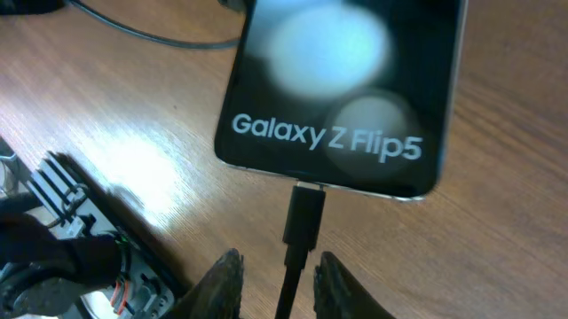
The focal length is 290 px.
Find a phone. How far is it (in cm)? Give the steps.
Location: (335, 110)
Edges: (234, 68), (450, 102)
Apparent size = sqrt((450 - 234)^2 + (102 - 68)^2) = 219 px
True size ≈ 6.9 cm
Depth = focal length * true size / apparent size = 290 * 6.9 / 219 = 9.1 cm
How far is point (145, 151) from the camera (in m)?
0.389
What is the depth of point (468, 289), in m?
0.258
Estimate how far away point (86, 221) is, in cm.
36.2
